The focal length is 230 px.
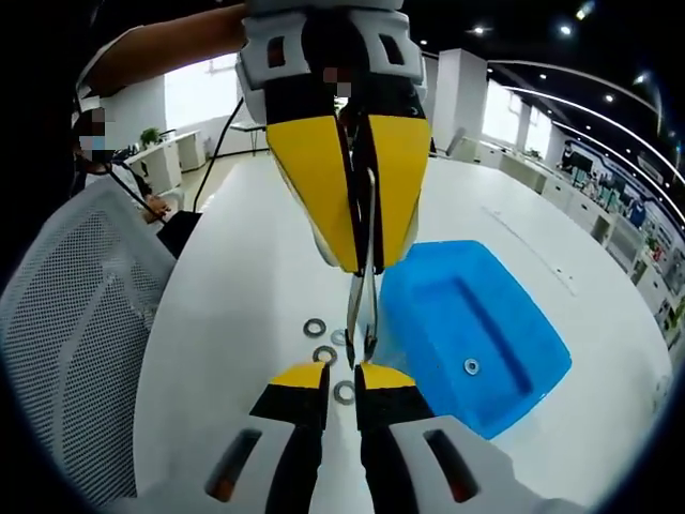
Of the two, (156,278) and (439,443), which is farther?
(156,278)

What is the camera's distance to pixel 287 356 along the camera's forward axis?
164 mm

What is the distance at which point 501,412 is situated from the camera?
11.8 centimetres

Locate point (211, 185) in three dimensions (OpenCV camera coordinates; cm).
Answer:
(-177.4, -101.2, 251.9)

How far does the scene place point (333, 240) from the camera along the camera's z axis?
62 mm

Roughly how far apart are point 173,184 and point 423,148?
3706 millimetres

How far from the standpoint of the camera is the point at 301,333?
0.182m

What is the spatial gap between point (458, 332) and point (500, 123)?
18.454ft

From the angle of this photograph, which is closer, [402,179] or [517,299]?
[402,179]

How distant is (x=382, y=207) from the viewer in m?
0.063

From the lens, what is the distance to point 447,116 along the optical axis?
3.230m

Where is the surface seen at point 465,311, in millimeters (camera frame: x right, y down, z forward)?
(122, 50, 204)

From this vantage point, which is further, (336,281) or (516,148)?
(516,148)

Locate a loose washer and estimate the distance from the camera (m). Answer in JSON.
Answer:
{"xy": [345, 392], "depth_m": 0.144}

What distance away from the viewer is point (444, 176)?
588 mm

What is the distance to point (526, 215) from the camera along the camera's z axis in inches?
17.30

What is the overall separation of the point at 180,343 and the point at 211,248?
146 mm

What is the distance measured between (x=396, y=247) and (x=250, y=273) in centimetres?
20.8
